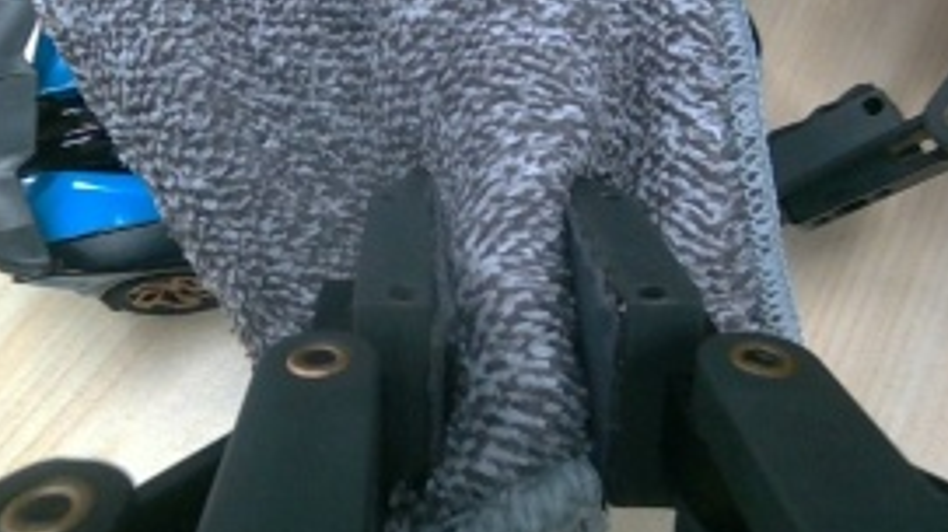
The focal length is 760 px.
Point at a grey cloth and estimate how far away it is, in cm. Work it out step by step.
Pixel: (414, 50)
Edge pixels: (227, 305), (739, 1)
Size in pixels = √((739 − 227)² + (305 − 1)²) = 595 px
Real size ≈ 8.0 cm
Distance from the camera = focal length × real size / size in pixels = 760 × 8.0 / 595 = 10.2 cm
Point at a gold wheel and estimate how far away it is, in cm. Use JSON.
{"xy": [159, 292], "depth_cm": 13.7}
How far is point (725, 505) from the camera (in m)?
0.066
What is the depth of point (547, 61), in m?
0.098
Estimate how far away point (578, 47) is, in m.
0.098
